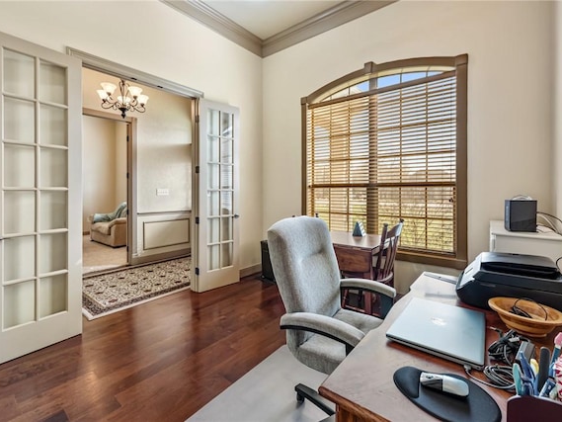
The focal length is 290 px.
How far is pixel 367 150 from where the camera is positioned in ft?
11.2

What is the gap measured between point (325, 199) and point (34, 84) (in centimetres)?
308

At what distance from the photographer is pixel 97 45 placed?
101 inches

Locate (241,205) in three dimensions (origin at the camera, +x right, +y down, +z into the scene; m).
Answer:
(-0.57, -0.08, 4.08)

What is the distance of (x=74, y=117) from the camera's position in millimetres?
2345

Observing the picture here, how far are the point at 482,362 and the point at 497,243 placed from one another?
1.62 metres

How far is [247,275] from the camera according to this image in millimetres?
4186

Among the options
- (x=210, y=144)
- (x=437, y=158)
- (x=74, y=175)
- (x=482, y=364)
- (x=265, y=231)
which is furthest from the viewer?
(x=265, y=231)

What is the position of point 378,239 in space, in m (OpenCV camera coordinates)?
(0.98, 0.29, 2.92)

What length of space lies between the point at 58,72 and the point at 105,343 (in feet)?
7.28

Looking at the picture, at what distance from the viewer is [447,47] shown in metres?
2.86

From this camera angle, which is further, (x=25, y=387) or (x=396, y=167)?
(x=396, y=167)

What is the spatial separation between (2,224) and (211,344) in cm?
174

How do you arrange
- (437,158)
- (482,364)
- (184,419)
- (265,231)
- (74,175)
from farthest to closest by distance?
(265,231)
(437,158)
(74,175)
(184,419)
(482,364)

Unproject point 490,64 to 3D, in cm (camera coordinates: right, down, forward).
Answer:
(189, -132, 264)

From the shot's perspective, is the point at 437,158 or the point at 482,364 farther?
the point at 437,158

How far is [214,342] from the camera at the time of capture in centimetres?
235

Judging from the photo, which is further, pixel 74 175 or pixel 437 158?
pixel 437 158

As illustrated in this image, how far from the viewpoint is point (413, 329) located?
3.23 feet

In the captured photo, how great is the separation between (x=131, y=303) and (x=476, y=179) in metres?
3.71

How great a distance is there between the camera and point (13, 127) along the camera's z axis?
2070 millimetres

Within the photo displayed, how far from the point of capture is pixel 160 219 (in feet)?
17.0

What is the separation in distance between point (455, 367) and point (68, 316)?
2743 mm
